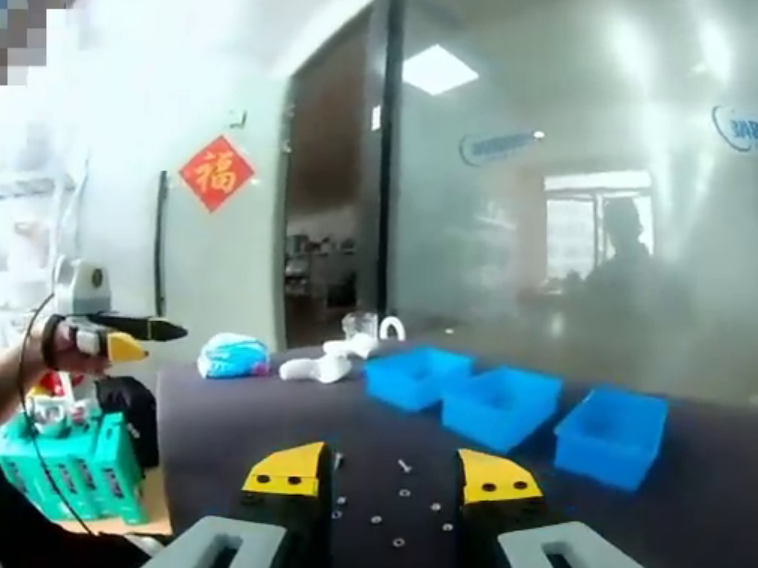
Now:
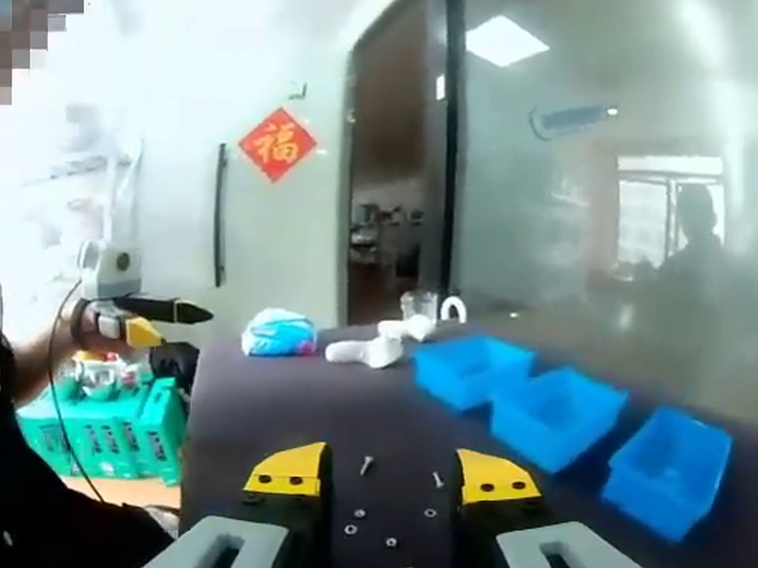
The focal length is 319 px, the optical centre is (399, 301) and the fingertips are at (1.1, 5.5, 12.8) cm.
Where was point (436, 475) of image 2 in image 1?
[401, 462]
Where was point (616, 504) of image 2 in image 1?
[566, 467]
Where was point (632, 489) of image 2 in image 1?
[580, 452]
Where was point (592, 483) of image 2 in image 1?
[544, 454]
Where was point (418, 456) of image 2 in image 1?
[382, 450]
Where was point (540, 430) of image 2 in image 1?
[490, 419]
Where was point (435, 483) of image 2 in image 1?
[402, 468]
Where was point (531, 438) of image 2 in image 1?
[482, 426]
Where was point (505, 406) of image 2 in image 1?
[455, 402]
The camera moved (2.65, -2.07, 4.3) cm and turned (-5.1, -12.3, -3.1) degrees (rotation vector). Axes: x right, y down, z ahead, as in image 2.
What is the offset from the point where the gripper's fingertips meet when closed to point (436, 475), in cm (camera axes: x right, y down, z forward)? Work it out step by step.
In image 1: (401, 462)
Lens distortion: large, but it mostly cancels out here
Without the rotation = (401, 462) rotated by (5.1, 12.3, 3.1) degrees = (461, 432)
Disparity in y = 432 - 475 = -43 px
Pixels from centre = 432 - 301 = 131 px
Depth = (focal length * move down - pixels from centre * move ahead) / disparity = (319 * (-2.07) - 131 * 4.3) / (-43) = (-660.33 - 563.3) / (-43) = -1223.63 / (-43) = 28.5 cm
Right of the camera: about 3.6 cm
Down from the camera: about 17.5 cm
From the fingertips = (right, down, depth) - fingertips = (3.6, 17.5, 28.5) - (1.1, 5.5, 12.8) = (2.5, 12.0, 15.7) cm
Between the fingers? no
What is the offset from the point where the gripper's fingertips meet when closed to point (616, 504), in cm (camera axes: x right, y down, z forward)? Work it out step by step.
In image 1: (566, 467)
Lens distortion: too large to triangulate
Depth by eye: about 20.3 cm
Right of the camera: about 20.6 cm
Down from the camera: about 19.3 cm
From the fingertips = (right, down, depth) - fingertips = (20.6, 19.3, 20.3) - (1.1, 5.5, 12.8) = (19.5, 13.8, 7.5) cm
Between the fingers? no
